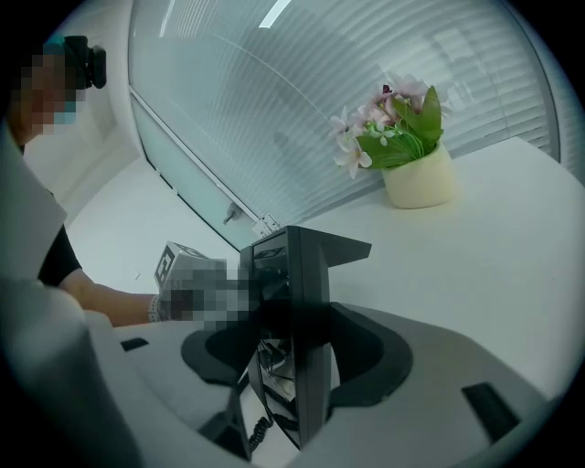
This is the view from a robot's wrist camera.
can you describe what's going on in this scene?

a gripper is holding or closing in on an upright black object above a white table. a pale yellow pot of pink and white flowers sits further back, in front of a glass partition with blinds. on the left, a person wearing something dark on their head has an arm stretched out near a white box.

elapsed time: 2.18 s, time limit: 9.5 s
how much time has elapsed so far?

2.18 s have elapsed so far.

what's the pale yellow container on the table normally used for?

holding flowers or a plant

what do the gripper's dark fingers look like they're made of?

they look like they're made of black plastic or rubber.

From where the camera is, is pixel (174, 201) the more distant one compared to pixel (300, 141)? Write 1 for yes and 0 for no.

1

